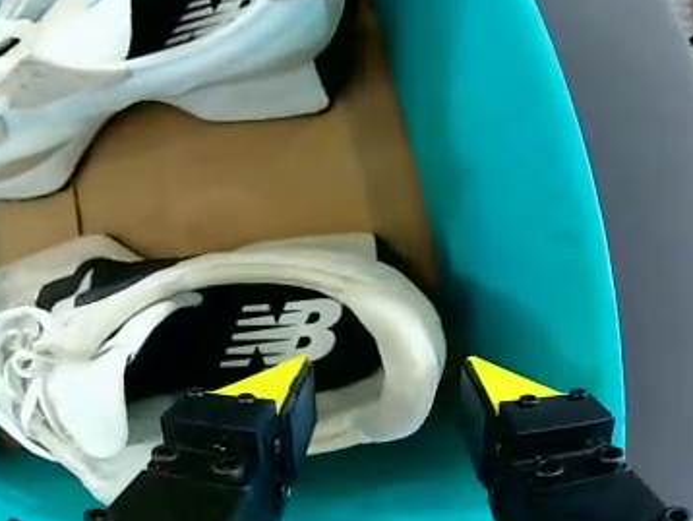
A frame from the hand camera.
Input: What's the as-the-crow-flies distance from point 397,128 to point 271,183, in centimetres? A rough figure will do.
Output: 8 cm
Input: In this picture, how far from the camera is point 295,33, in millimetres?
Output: 143 mm
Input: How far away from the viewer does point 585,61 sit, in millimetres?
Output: 238 mm
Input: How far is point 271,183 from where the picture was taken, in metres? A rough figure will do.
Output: 0.22 m
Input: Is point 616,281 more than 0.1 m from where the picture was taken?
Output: yes
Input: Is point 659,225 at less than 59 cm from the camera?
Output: yes
